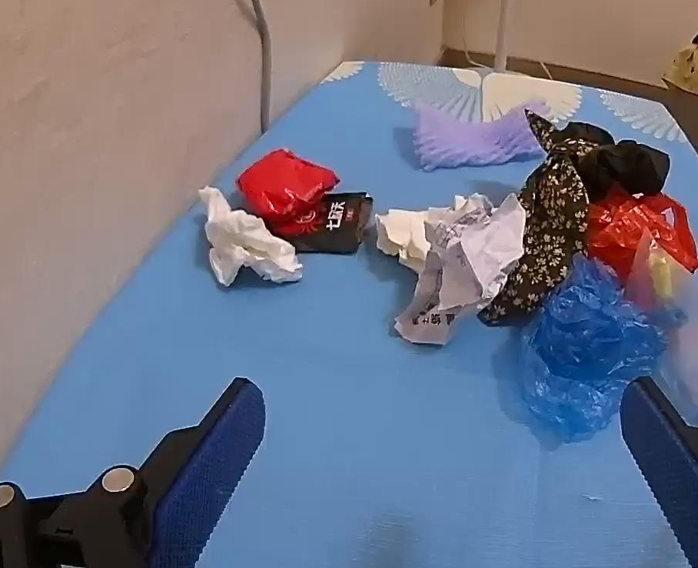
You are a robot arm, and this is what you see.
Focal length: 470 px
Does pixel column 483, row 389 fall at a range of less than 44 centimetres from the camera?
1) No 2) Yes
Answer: 2
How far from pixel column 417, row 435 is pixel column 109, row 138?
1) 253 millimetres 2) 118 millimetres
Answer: 1
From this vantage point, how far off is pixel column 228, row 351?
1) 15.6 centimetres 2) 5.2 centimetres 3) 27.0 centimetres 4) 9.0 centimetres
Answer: 3
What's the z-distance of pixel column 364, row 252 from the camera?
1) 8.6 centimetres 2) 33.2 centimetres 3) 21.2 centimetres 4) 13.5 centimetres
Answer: 2
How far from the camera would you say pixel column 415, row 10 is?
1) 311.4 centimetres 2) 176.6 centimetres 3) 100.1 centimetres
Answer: 3
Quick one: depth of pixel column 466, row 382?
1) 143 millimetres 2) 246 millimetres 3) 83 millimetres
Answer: 2
